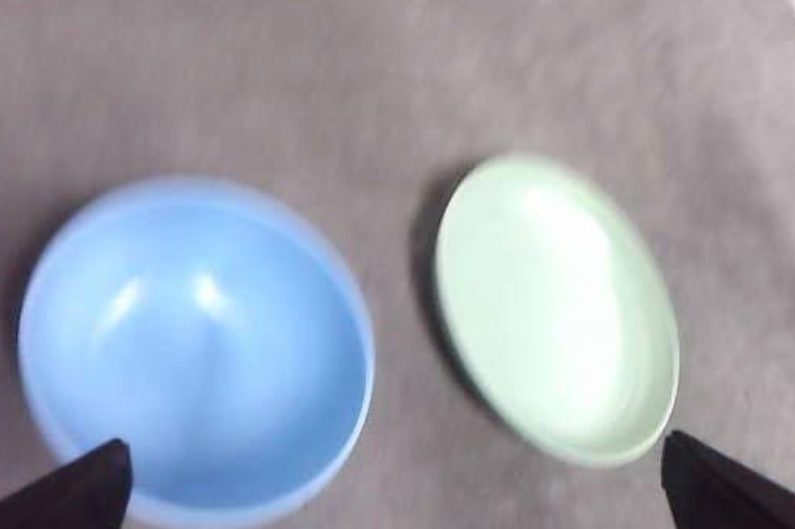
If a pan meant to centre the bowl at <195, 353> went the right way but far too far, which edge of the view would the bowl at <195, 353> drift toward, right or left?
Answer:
right
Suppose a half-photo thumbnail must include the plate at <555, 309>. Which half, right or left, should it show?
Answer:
right
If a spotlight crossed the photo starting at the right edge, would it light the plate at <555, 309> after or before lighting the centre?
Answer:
before
